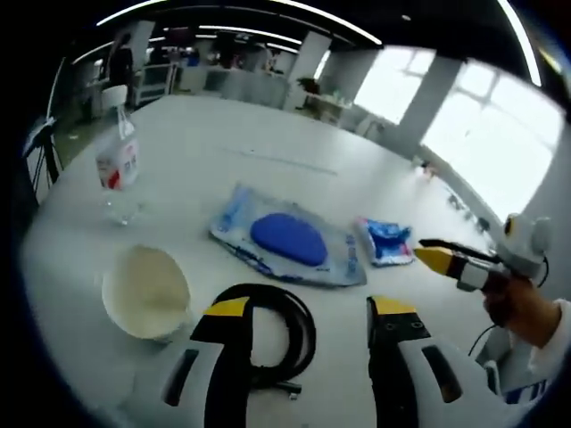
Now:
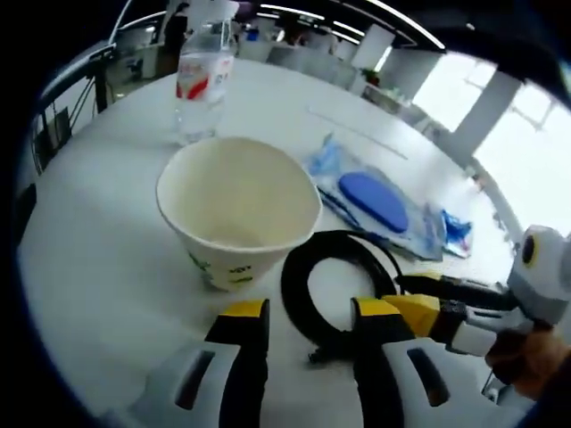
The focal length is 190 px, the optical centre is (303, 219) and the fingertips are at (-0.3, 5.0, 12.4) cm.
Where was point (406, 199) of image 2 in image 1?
[326, 225]
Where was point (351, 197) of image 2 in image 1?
[262, 244]
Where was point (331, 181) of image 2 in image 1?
[241, 232]
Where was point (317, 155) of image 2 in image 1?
[226, 209]
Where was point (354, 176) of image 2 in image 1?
[266, 219]
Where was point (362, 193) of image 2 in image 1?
[273, 237]
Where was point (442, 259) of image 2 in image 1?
[366, 281]
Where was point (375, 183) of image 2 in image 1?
[288, 220]
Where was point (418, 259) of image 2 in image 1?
[340, 287]
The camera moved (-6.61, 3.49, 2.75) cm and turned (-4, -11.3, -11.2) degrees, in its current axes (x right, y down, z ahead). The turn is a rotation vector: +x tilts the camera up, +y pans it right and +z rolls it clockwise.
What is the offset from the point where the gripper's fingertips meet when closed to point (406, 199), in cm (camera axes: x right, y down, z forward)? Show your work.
Same point in image 1: (326, 225)
Lens distortion: too large to triangulate
Estimated depth ≈ 26.3 cm
Right of the camera ≈ 15.9 cm
Down from the camera ≈ -3.1 cm
Offset = (right, down, depth) - fingertips = (15.9, -3.1, 26.3) - (-0.3, 5.0, 12.4) = (16.2, -8.1, 13.9) cm
If I closed now, would that point be between the fingertips? no
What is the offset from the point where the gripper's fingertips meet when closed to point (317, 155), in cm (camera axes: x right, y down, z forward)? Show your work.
Same point in image 1: (226, 209)
Lens distortion: too large to triangulate
Estimated depth ≈ 22.0 cm
Right of the camera ≈ 1.6 cm
Down from the camera ≈ -7.7 cm
Offset = (right, down, depth) - fingertips = (1.6, -7.7, 22.0) - (-0.3, 5.0, 12.4) = (1.9, -12.7, 9.6) cm
If I closed now, would that point be between the fingertips? no
